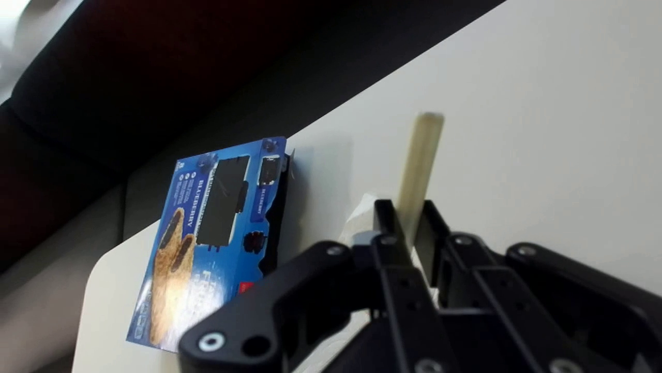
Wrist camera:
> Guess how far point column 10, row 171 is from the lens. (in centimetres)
102.4 centimetres
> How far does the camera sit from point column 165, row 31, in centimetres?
79.5 centimetres
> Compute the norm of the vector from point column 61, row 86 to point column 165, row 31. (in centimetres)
28.7 centimetres
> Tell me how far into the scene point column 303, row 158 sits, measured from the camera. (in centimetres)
38.4 centimetres
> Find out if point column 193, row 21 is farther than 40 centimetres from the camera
yes
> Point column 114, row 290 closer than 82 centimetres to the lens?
yes
